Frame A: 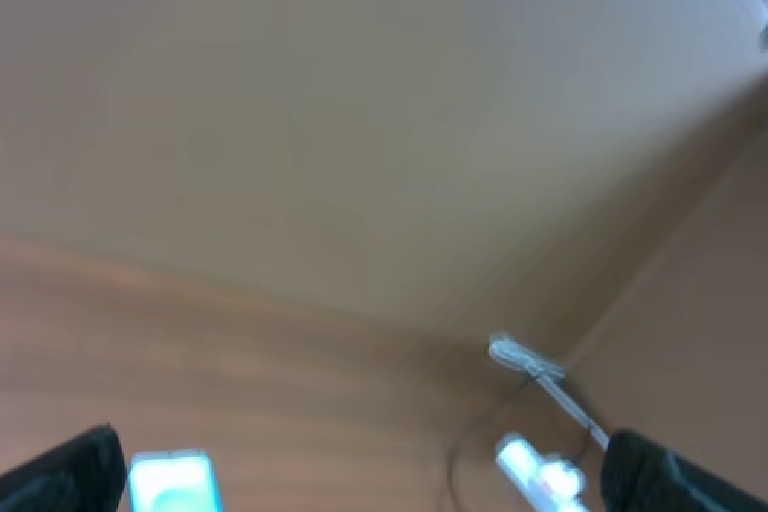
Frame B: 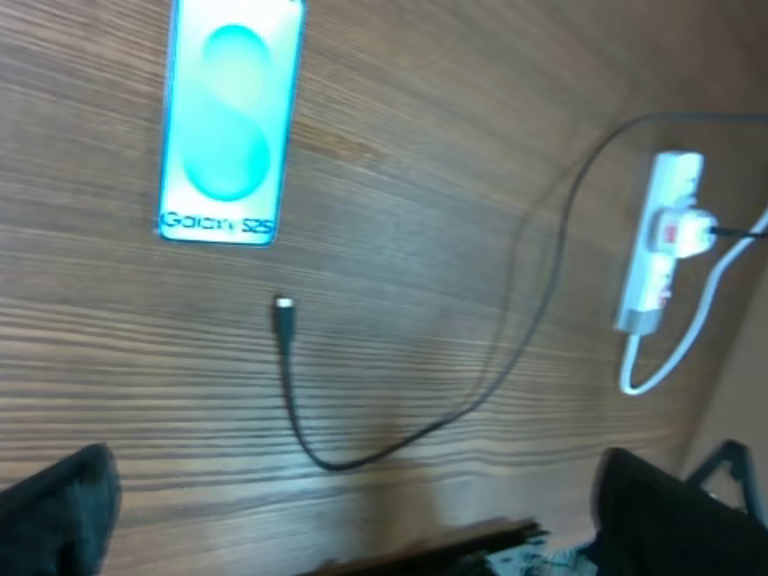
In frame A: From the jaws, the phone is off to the left as seen in the photo.
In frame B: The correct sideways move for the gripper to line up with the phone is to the left.
